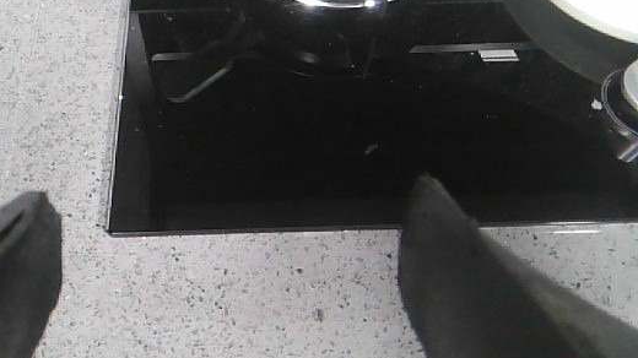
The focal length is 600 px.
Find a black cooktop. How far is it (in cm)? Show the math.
Position in the image: (320, 112)
Opposite edges: (127, 42), (581, 28)
Span in the image = sqrt((581 - 127)^2 + (42 - 28)^2) = 454 px
Physical span ≈ 29.6 cm
Distance = focal length * physical span / span in the image = 600 * 29.6 / 454 = 39.1 cm
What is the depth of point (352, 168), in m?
0.342
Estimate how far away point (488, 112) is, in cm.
36.2
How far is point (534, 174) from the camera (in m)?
0.340
